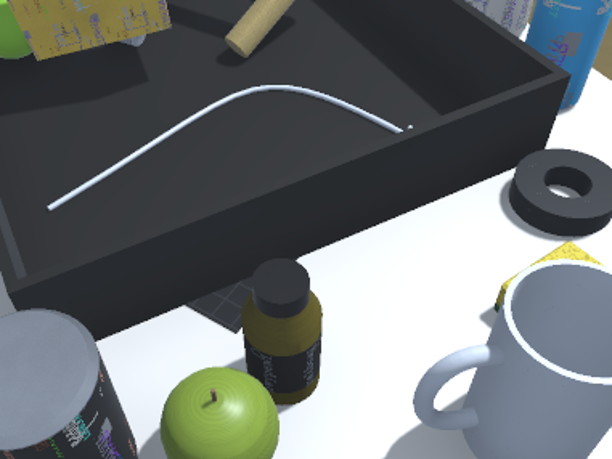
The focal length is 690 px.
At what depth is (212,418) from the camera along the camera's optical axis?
0.340 m

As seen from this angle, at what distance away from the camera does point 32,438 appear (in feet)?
0.915

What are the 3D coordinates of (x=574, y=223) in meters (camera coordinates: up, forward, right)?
(0.003, 0.494, 0.180)

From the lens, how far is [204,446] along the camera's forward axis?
13.24 inches

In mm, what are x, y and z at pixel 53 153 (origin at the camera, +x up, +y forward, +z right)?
(64, 558, -212)

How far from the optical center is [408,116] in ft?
1.930

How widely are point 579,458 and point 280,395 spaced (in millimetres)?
157

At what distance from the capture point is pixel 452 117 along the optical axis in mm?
473

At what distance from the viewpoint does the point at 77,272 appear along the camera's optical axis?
387 mm

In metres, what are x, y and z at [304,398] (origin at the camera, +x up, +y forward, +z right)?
(-0.102, 0.412, -0.002)

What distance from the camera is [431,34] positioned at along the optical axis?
612 millimetres

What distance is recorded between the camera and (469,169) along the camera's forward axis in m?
0.521

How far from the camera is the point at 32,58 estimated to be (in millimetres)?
652
